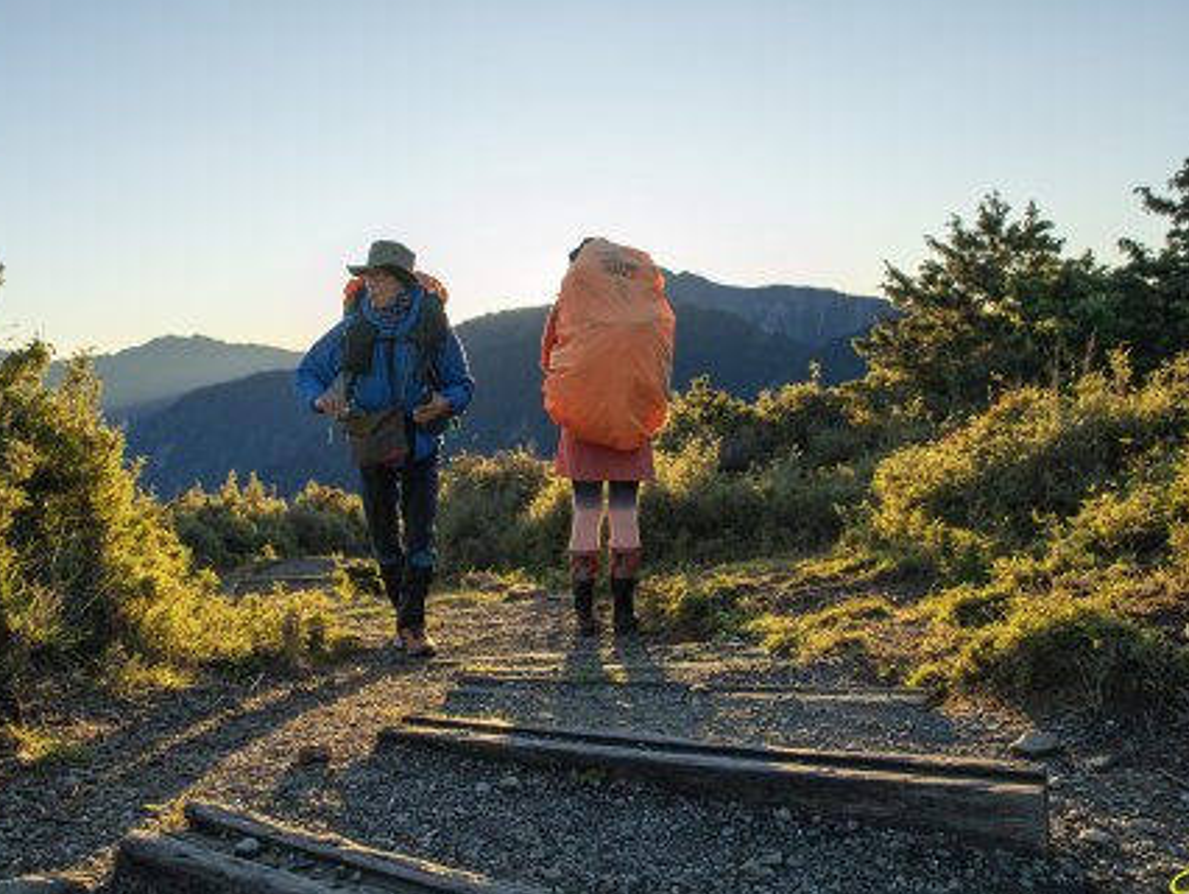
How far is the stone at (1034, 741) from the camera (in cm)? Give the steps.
Endpoints: (1009, 743), (1061, 743)
Physical size ~ 19.4 cm
Size in pixels = 1061 - 1009 = 52 px
Focal length ~ 1020 px
Depth = focal length * physical size / size in pixels = 1020 * 19.4 / 52 = 380.5 cm
